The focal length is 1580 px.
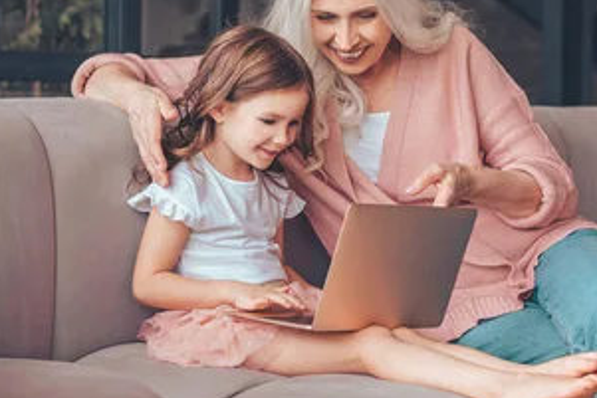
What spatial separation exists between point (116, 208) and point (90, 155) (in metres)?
0.10

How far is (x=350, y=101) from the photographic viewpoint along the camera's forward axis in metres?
2.74

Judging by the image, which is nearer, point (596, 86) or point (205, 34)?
point (205, 34)

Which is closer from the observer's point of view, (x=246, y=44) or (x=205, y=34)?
(x=246, y=44)

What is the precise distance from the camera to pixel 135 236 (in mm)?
2582

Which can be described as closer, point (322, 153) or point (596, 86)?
point (322, 153)

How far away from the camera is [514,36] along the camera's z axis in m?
7.81

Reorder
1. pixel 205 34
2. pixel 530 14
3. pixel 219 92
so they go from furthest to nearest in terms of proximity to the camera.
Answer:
pixel 530 14 → pixel 205 34 → pixel 219 92

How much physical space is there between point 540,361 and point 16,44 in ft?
8.50

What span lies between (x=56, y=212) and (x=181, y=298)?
244mm

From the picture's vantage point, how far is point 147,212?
2.60 meters

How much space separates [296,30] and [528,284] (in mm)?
578

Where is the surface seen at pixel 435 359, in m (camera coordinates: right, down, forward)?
(0.19, 0.23, 2.25)

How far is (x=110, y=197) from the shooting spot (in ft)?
8.40

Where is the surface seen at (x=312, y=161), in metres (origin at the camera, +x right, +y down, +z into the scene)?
(0.02, -0.06, 2.67)

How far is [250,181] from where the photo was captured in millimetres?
2589

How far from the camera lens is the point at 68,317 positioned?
2.51 metres

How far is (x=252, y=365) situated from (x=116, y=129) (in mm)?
491

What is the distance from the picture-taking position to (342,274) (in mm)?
2183

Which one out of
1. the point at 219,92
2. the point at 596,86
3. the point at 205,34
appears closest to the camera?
the point at 219,92

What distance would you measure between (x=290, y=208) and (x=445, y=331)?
0.33m

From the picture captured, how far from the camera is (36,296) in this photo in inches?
97.3

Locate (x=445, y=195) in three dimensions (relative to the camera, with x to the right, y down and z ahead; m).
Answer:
(0.23, -0.01, 2.45)
